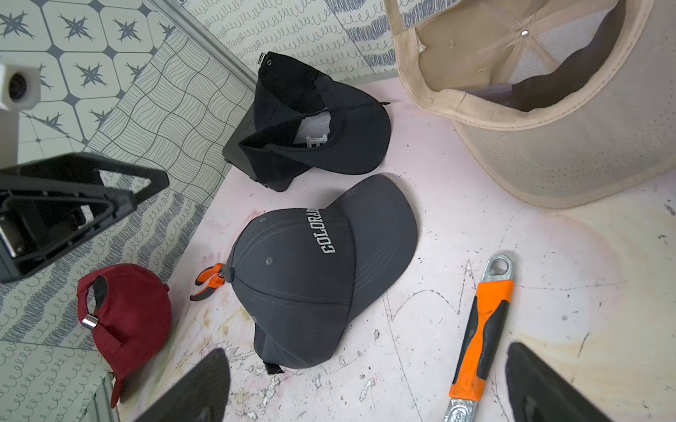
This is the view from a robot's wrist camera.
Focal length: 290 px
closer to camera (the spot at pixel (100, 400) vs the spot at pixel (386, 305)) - The spot at pixel (386, 305)
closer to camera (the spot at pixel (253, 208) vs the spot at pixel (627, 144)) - The spot at pixel (627, 144)
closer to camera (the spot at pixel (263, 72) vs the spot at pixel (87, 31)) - The spot at pixel (263, 72)
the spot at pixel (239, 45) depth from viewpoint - 69.7 cm
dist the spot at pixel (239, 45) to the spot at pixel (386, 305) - 66.7 cm
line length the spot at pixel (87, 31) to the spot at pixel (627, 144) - 86.9 cm
